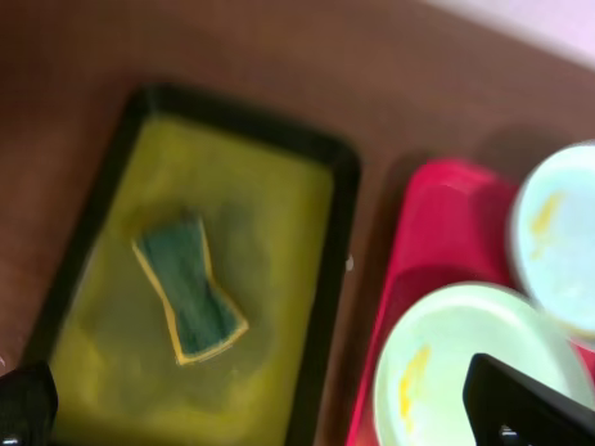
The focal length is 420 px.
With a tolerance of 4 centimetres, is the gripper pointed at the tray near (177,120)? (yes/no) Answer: No.
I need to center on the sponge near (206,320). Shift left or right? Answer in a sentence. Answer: To bring the tool in line with the sponge, nudge it left.
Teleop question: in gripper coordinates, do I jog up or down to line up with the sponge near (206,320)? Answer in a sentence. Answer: In the tool frame, pointing straight at the sponge near (206,320) requires the gripper to move down.
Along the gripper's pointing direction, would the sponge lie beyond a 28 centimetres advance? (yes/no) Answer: No.
